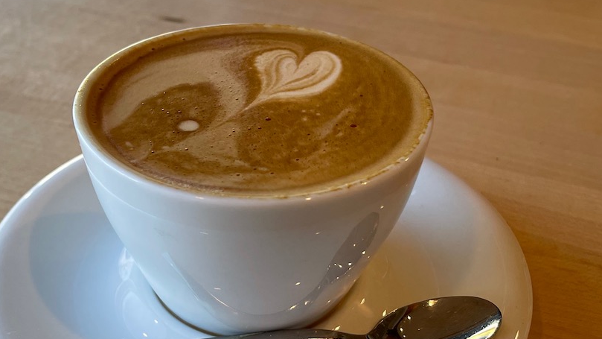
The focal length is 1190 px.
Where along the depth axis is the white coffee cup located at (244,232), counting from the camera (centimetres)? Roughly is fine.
30 cm

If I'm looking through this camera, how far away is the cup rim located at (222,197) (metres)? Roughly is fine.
0.30 m

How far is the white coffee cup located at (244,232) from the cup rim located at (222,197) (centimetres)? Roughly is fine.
1 cm

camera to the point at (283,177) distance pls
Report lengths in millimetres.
312 mm

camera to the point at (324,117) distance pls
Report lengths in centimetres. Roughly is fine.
34 cm

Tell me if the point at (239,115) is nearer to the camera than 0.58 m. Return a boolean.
true

